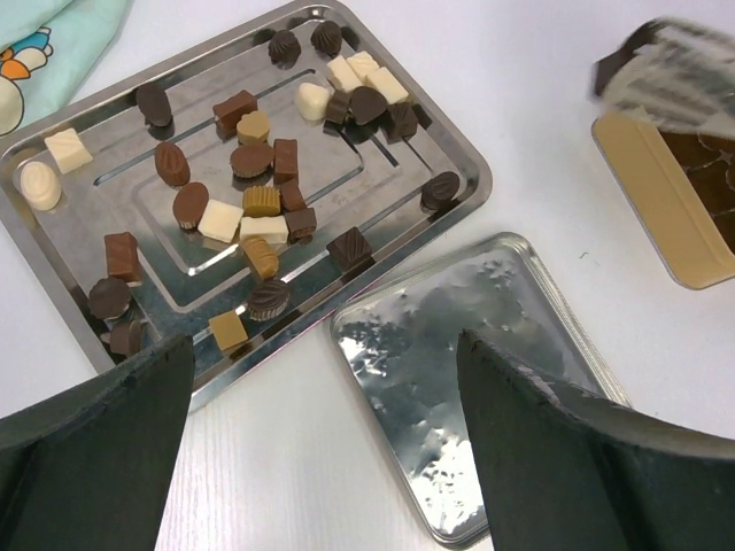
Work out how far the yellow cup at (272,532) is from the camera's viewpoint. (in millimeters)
I can't answer that: there isn't a yellow cup in the photo.
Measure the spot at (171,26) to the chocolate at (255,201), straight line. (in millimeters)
202mm
